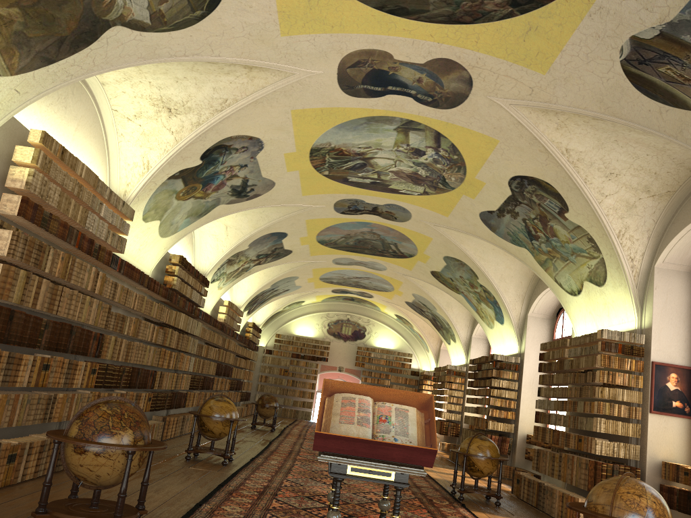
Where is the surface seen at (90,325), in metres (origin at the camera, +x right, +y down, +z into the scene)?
(-4.77, 1.02, 11.18)

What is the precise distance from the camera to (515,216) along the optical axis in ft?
48.2

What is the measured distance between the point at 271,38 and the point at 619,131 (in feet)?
19.9

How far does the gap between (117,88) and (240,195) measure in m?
5.27

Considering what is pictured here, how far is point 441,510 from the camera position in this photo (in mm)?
10908

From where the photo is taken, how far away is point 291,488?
35.7 ft

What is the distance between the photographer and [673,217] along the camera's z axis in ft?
38.2

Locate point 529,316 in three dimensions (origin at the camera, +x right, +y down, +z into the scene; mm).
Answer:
(6094, 1515, 19826)

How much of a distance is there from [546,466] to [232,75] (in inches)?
428

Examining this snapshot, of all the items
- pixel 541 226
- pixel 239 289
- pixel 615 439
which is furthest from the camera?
pixel 239 289

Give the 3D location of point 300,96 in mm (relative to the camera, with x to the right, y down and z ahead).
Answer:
(-861, -3345, 11484)

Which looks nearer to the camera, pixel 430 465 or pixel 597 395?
pixel 430 465

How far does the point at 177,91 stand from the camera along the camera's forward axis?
11.0 meters

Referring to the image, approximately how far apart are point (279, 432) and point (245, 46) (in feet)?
56.4

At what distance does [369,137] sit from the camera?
13.4m

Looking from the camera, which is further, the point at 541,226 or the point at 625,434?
the point at 541,226

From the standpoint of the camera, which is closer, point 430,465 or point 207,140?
point 430,465

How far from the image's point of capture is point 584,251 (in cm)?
1336

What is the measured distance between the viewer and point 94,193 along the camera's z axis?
10.4 m

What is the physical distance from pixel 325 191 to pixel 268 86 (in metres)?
6.21

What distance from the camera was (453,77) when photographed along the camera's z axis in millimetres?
10428

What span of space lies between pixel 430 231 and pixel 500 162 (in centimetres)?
629

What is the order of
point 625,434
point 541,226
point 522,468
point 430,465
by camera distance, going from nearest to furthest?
point 430,465 < point 625,434 < point 541,226 < point 522,468
